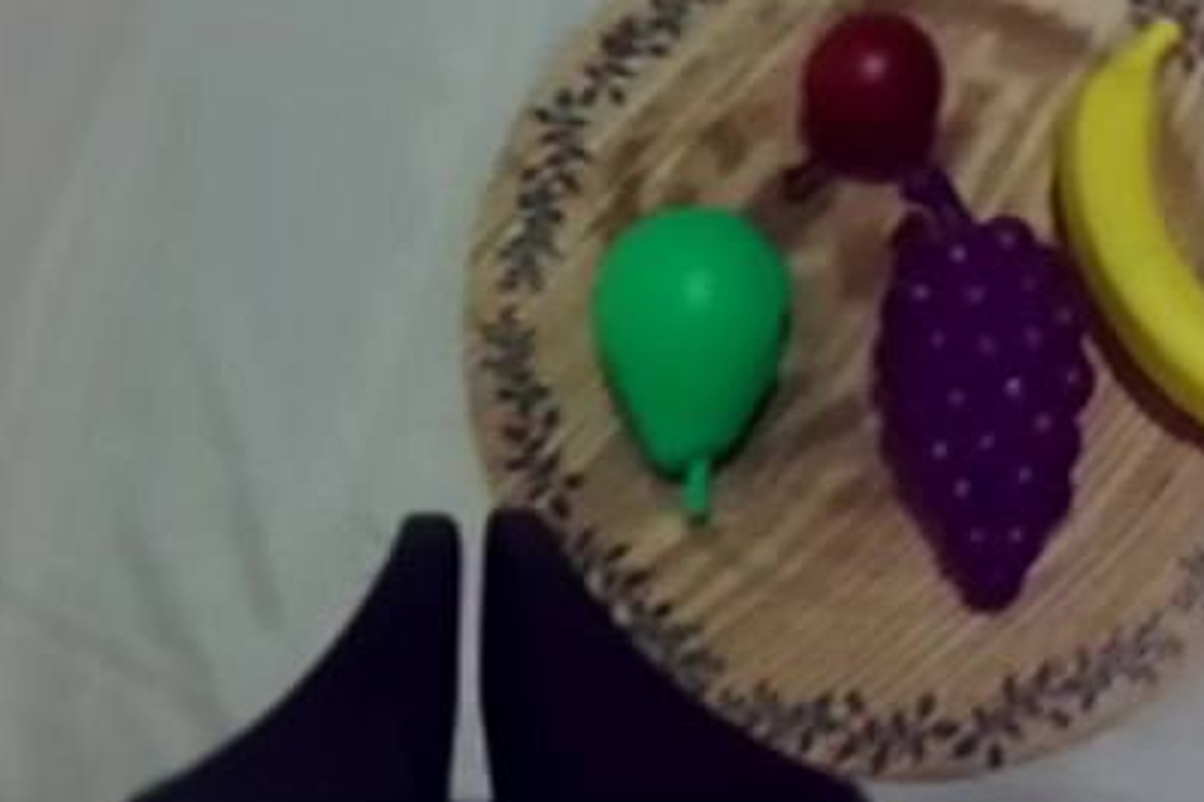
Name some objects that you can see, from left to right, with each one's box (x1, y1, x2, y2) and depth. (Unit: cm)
1. green toy pear: [593, 209, 793, 521], 36.0 cm
2. red toy cherry: [802, 12, 944, 182], 36.4 cm
3. purple toy grapes: [877, 166, 1095, 611], 32.0 cm

